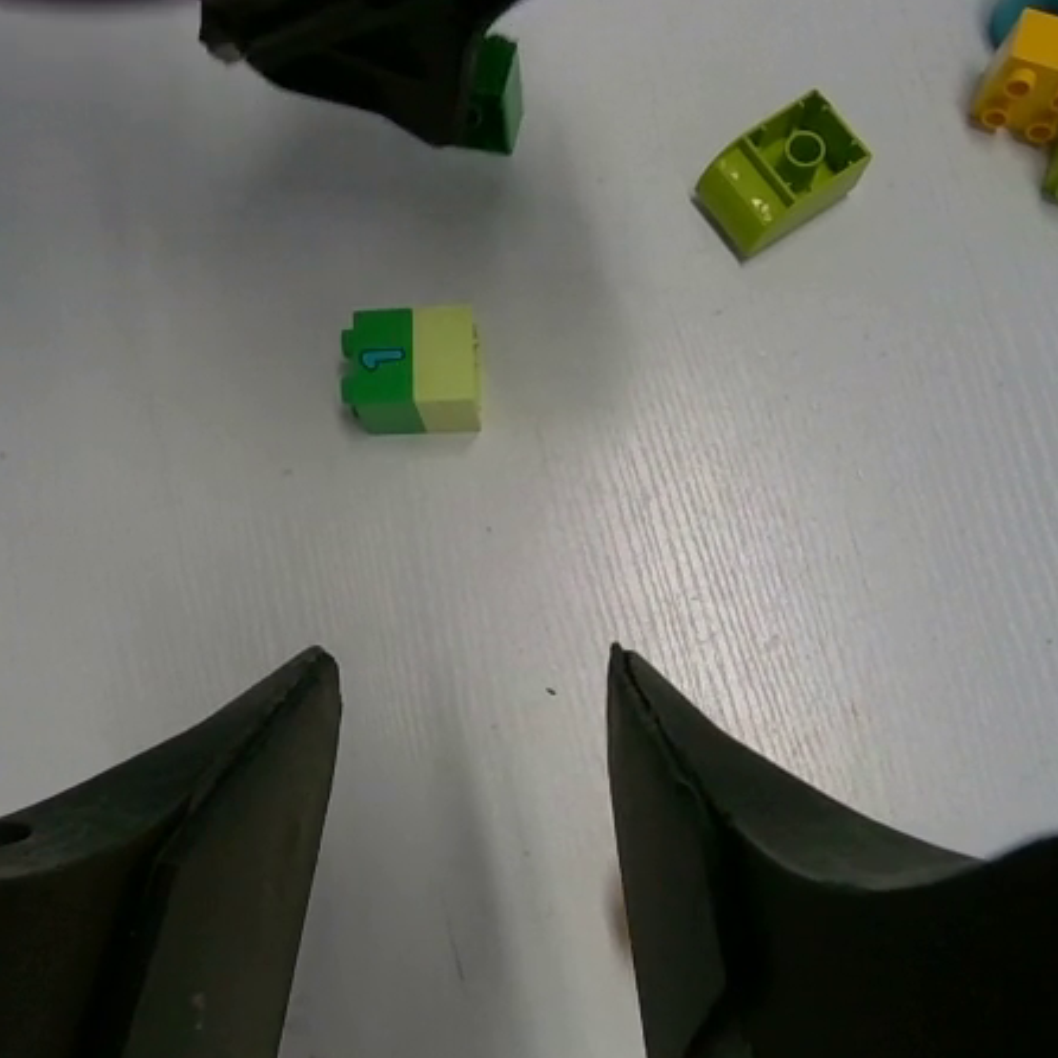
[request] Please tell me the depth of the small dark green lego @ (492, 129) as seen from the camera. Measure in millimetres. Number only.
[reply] 302
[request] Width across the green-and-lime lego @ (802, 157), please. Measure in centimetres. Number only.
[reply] 3.6
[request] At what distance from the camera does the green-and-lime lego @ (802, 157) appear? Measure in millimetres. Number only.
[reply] 319
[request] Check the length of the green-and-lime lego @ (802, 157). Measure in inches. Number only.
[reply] 2.1
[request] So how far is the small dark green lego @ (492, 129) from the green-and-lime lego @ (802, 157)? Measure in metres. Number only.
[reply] 0.108
